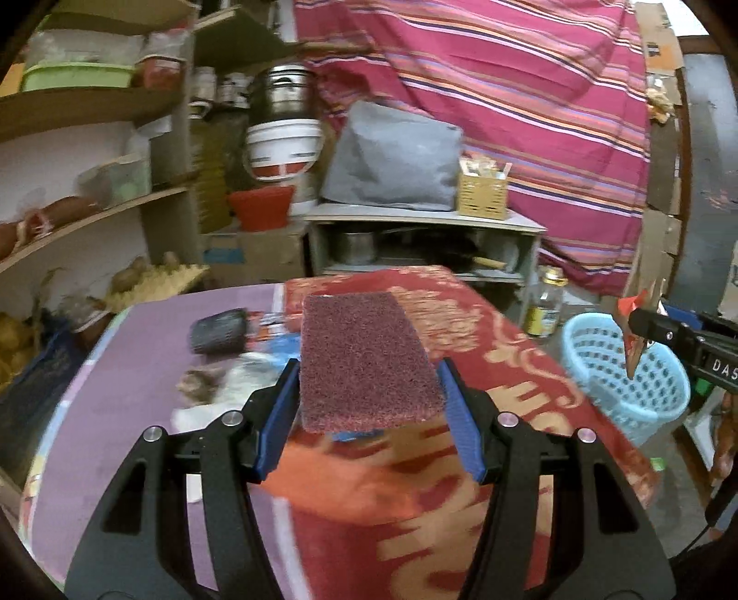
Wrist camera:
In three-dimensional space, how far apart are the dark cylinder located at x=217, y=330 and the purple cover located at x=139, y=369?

roughly 0.15 m

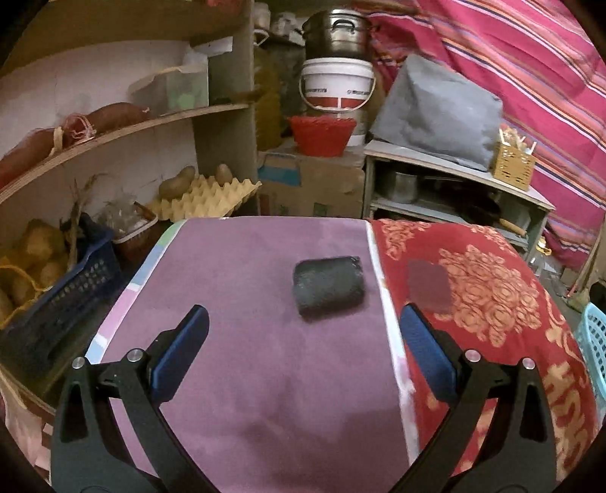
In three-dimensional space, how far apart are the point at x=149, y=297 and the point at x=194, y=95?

roughly 0.51 m

